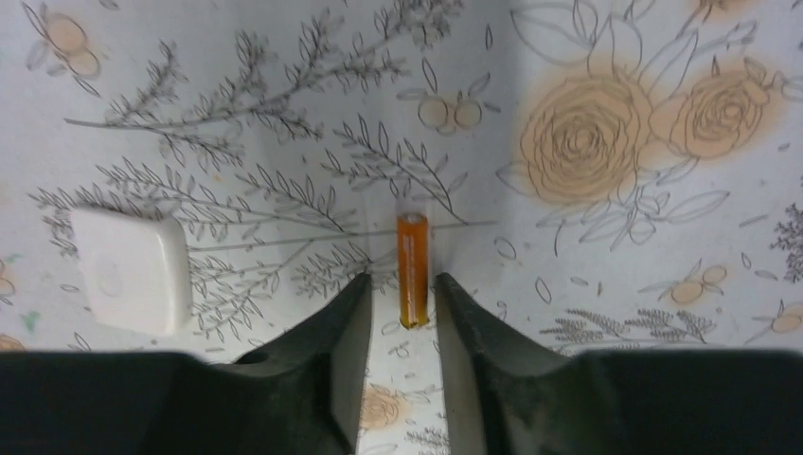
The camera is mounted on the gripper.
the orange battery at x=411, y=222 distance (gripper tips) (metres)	0.025
